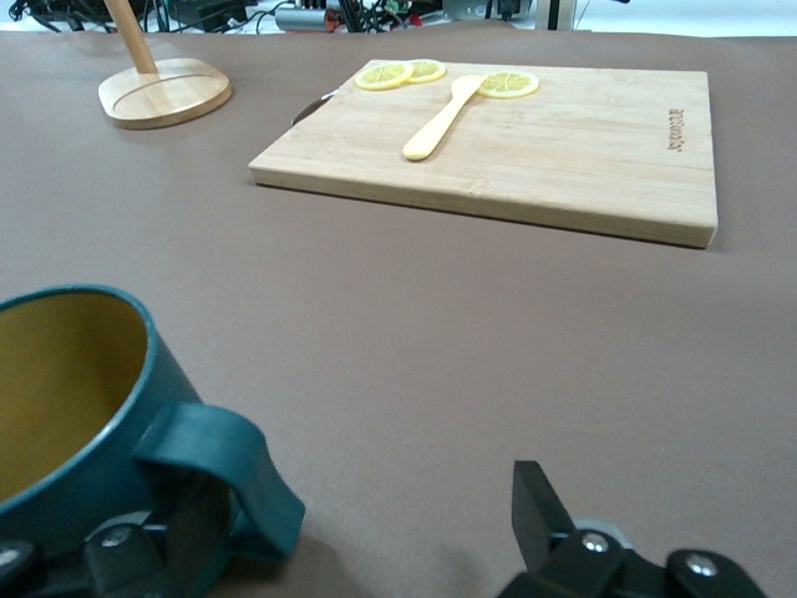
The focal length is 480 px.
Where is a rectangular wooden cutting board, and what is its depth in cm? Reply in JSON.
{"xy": [604, 152], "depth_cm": 34.2}
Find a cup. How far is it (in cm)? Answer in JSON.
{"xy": [108, 436], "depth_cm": 11.2}
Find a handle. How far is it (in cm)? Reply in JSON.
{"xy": [201, 436], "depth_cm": 12.5}
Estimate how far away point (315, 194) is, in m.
0.371
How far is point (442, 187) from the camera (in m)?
0.329
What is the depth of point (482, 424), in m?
0.216
